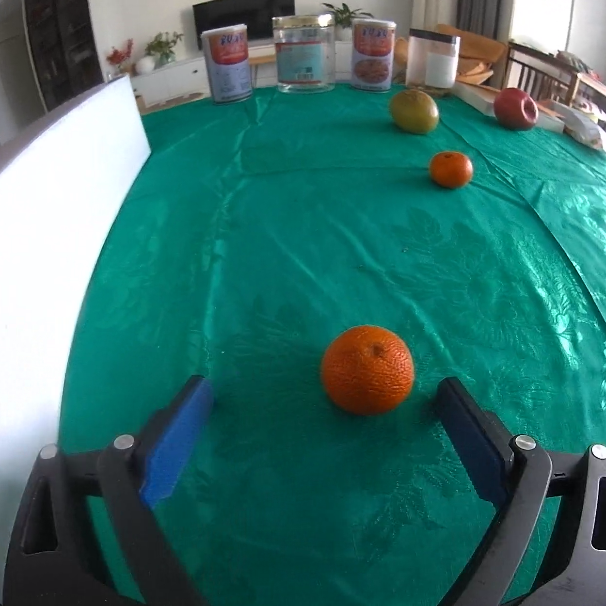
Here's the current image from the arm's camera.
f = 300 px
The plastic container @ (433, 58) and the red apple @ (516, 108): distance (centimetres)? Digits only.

15.2

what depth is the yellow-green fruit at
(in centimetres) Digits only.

24.5

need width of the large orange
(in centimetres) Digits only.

3.4

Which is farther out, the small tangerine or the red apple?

red apple

